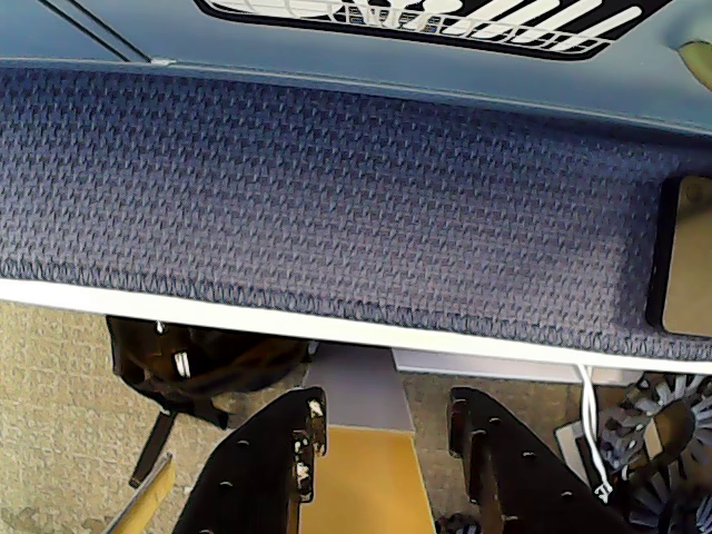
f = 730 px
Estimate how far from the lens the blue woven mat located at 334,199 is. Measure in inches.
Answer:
Approximately 10.0 in.
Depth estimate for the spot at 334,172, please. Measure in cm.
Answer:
Approximately 25.4 cm.
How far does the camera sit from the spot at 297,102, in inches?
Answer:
Approximately 9.9 in.
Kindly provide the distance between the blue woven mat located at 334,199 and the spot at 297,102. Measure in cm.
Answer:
Approximately 3.6 cm.
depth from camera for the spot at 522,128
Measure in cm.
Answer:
Approximately 25.4 cm.
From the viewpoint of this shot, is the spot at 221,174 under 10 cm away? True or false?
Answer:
False.
